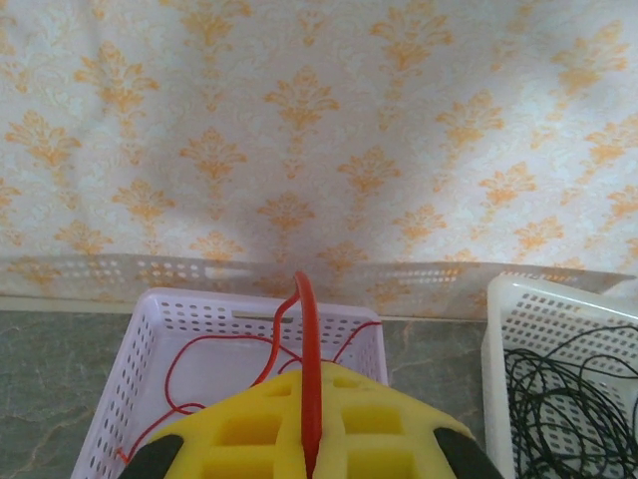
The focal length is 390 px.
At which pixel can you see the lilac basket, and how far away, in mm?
(140, 339), 391 mm

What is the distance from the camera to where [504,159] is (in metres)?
0.360

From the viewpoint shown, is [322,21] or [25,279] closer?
[322,21]

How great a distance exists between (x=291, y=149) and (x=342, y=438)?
0.306 meters

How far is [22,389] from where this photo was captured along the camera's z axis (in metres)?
0.403

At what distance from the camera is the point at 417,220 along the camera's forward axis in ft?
1.367

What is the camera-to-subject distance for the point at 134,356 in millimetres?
380

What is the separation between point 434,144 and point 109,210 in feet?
1.050

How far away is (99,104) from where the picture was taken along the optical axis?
12.13 inches

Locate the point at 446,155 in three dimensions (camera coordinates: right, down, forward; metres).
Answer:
(0.120, -0.077, 0.355)

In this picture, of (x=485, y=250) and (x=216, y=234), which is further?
(x=485, y=250)

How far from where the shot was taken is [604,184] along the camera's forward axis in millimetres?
387

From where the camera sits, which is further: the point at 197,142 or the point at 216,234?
the point at 216,234

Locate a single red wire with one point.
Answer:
[306, 339]

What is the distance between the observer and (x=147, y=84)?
0.297 m

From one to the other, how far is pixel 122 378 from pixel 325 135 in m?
0.286

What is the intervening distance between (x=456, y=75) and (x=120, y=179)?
1.002 ft

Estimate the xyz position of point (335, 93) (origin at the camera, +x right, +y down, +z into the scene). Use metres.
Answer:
(0.017, -0.116, 0.308)

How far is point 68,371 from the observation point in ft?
1.382
